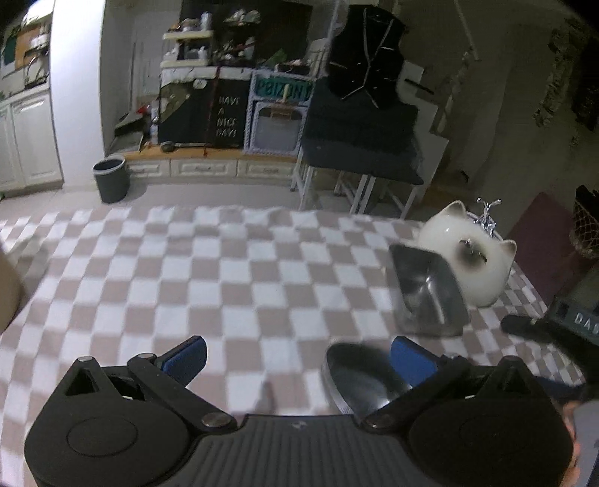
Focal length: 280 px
[INFO] the grey waste bin seen at (111, 180) distance from viewpoint: 4.7 ft
[INFO] the round steel bowl seen at (359, 378) ↔ the grey waste bin seen at (111, 180) distance: 6.1 ft
[INFO] the round steel bowl seen at (359, 378) range from camera: 0.9 ft
[INFO] the spot at pixel (434, 284) range from camera: 1.3 ft
[INFO] depth order the spot at pixel (141, 97) vs the spot at pixel (501, 170) - farther: the spot at pixel (501, 170)
